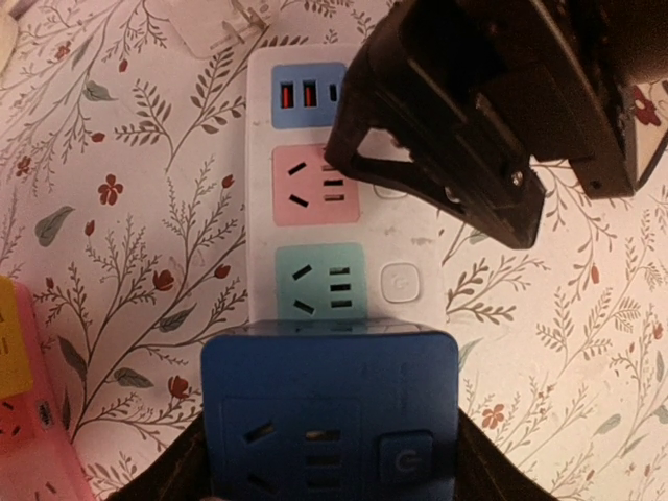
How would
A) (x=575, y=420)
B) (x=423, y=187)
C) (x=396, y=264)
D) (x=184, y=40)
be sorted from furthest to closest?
(x=184, y=40) > (x=575, y=420) > (x=396, y=264) > (x=423, y=187)

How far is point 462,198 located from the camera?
0.081 metres

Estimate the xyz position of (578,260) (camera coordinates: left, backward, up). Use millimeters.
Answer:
(-143, -171, -8)

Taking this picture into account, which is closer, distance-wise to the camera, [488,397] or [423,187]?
[423,187]

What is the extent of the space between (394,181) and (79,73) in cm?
21.8

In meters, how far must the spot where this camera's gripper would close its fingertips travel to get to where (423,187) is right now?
0.078

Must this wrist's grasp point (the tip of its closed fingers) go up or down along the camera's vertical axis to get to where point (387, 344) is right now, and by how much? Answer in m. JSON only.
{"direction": "up", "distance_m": 0.031}

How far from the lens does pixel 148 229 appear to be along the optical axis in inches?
6.48

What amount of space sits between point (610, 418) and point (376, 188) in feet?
0.677

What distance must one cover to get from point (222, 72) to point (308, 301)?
13.7cm

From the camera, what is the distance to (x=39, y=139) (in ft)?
0.555

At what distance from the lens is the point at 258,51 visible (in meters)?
0.149

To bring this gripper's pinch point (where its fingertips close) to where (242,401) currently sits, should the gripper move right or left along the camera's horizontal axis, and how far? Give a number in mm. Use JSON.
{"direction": "left", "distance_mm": 20}

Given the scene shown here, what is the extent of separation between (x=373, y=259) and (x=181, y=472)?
0.099 meters

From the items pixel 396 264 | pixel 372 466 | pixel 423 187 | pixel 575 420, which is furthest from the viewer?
pixel 575 420

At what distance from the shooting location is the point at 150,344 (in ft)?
0.514

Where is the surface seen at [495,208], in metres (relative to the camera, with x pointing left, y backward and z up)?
(-0.038, -0.077, 0.009)

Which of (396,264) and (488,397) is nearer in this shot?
(396,264)

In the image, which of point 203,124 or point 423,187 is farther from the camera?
point 203,124

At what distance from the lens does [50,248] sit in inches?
6.31

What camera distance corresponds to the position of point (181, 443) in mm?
72

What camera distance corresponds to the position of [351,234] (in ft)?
0.450

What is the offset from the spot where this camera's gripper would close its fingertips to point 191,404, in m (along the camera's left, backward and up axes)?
(0.069, -0.060, -0.026)

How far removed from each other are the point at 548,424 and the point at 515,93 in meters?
0.185

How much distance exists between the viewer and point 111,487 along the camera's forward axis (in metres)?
0.143

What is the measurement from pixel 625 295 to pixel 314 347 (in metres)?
0.212

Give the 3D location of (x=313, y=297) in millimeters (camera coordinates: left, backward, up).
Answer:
(7, -134, -20)
